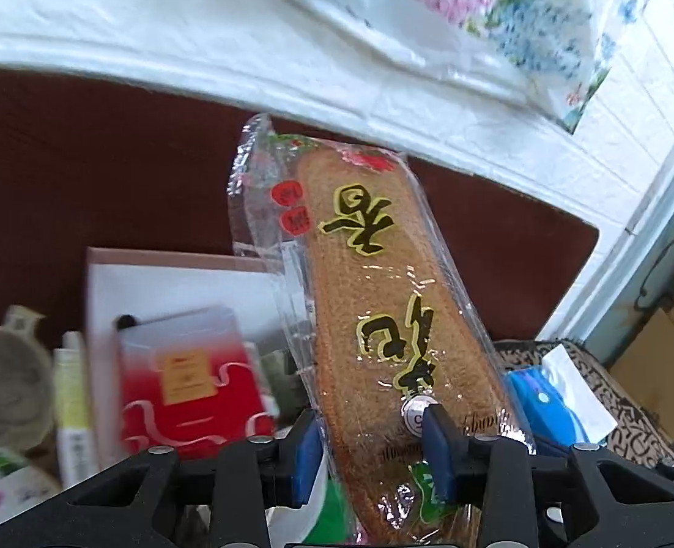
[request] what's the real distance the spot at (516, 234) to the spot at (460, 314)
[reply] approx 17.3in
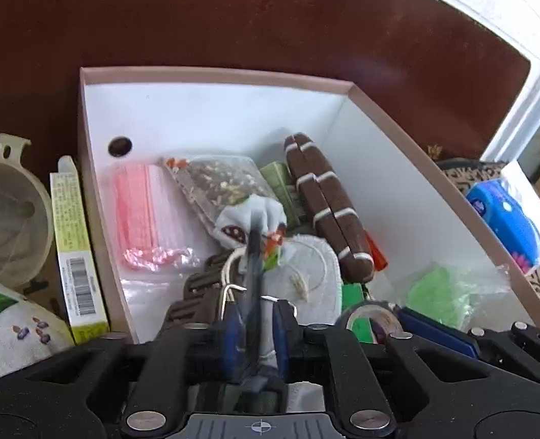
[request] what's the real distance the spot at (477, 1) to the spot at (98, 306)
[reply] approx 22.2in
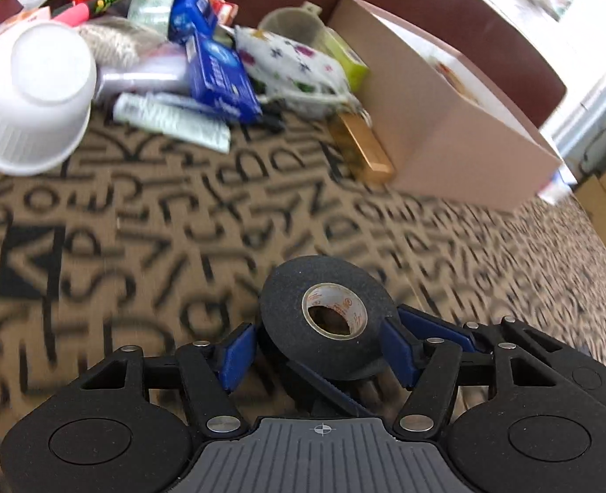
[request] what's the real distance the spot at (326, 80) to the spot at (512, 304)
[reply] approx 11.4in
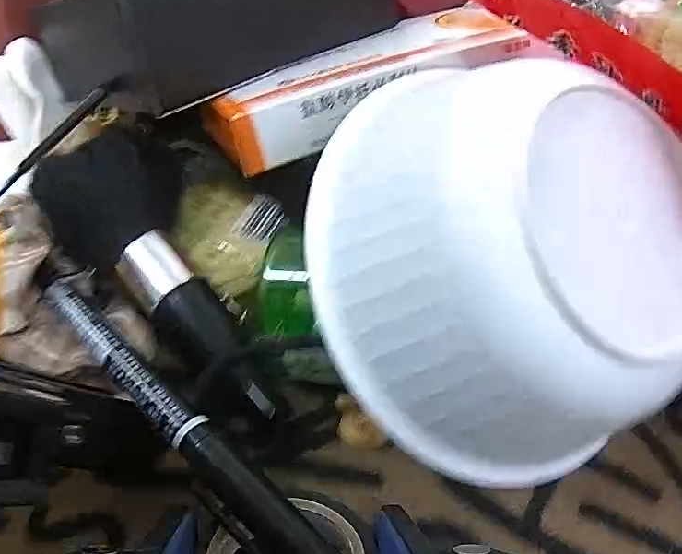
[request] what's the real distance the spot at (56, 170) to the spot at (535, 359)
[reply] approx 5.8in
